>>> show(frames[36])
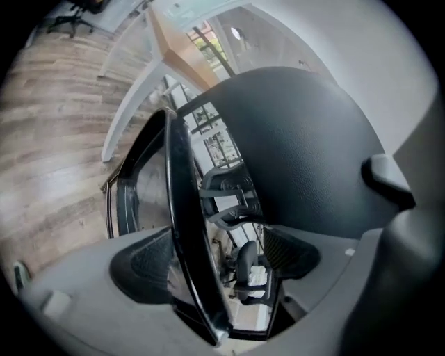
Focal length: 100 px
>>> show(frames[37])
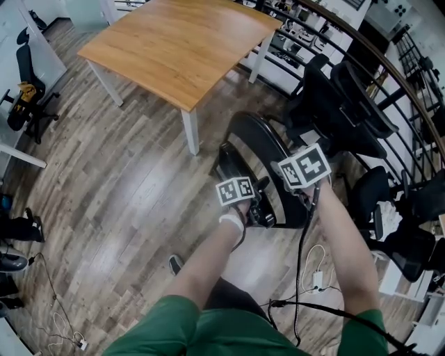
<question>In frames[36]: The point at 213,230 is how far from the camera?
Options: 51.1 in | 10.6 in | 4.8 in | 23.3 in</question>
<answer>51.1 in</answer>
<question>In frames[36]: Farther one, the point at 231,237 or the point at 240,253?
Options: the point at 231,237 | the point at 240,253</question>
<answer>the point at 231,237</answer>
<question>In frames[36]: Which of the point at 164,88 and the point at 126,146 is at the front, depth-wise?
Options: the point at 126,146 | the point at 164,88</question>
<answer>the point at 126,146</answer>
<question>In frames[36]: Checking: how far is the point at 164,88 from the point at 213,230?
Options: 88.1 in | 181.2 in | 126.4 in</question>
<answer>88.1 in</answer>
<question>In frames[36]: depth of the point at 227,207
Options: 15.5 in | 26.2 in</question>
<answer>26.2 in</answer>
